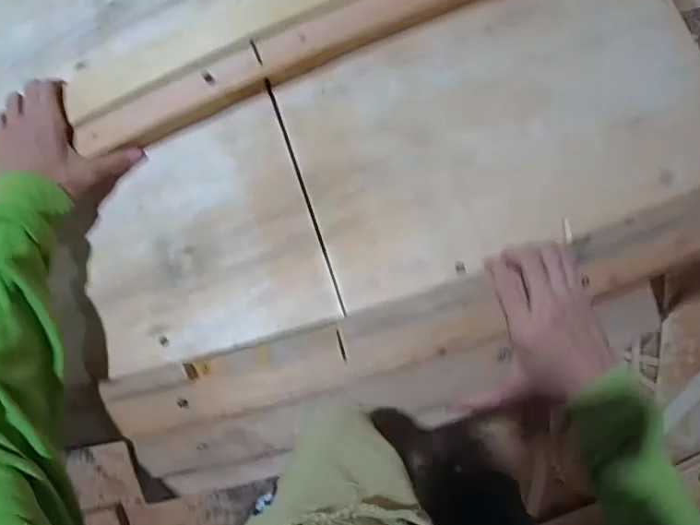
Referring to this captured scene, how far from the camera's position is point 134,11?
0.513m

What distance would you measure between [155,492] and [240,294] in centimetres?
20.4

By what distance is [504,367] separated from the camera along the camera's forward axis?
18.73 inches

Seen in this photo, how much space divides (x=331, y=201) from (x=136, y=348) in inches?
8.54

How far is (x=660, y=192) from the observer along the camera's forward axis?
0.493 metres

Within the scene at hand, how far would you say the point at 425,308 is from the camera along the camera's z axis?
1.495 ft

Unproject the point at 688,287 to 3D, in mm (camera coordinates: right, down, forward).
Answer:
(736, 65, 1066)

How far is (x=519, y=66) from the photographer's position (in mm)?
510

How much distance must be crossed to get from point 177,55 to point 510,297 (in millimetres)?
381

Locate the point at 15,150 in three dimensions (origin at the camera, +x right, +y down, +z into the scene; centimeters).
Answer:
(-29.5, -9.8, 43.4)

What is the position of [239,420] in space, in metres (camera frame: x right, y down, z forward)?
(-0.090, 0.133, 0.457)

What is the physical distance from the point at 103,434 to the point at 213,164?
0.267 m

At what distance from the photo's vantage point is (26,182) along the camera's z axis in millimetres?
411

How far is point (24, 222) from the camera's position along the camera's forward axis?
1.297 feet

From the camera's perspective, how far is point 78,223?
0.490 metres

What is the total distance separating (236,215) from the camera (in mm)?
492
